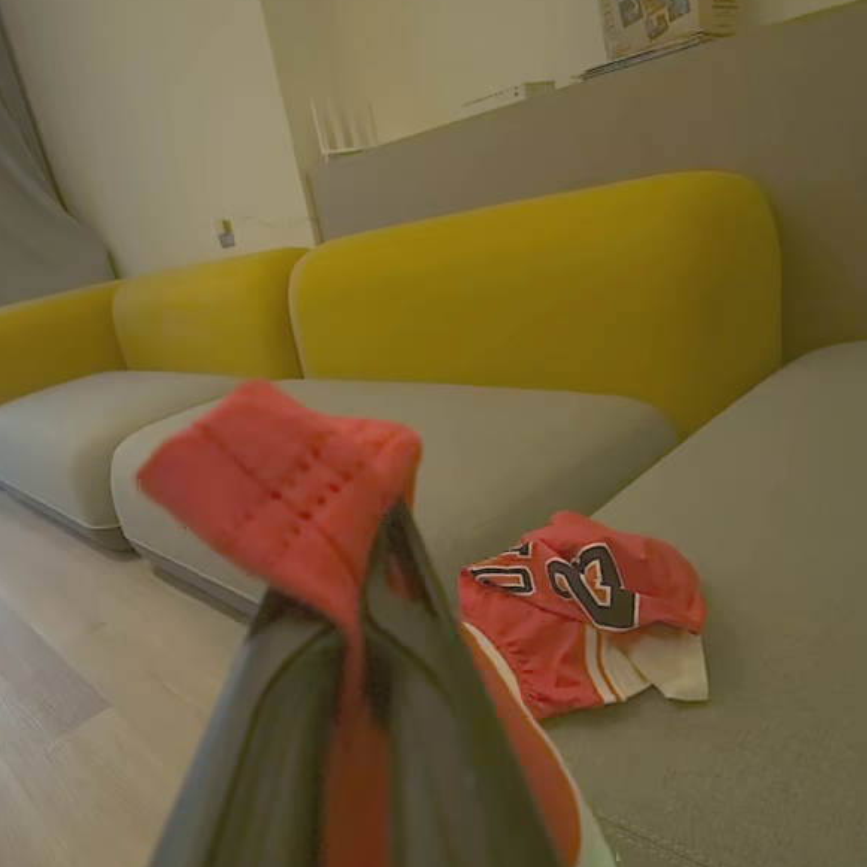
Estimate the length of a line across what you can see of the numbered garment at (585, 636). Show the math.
Real size ≈ 13.5 cm
Endpoints: (572, 514), (593, 707)
Apparent size = √((593 − 572)² + (707 − 514)²) = 194 px
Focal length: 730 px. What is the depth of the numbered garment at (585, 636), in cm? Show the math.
Distance from the camera = focal length × real size / apparent size = 730 × 13.5 / 194 = 50.8 cm
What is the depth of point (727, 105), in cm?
128.1
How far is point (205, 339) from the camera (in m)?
2.360
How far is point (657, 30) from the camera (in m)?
1.520
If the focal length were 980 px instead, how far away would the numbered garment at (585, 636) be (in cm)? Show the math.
Distance from the camera = focal length × real size / apparent size = 980 × 13.5 / 194 = 68.2 cm
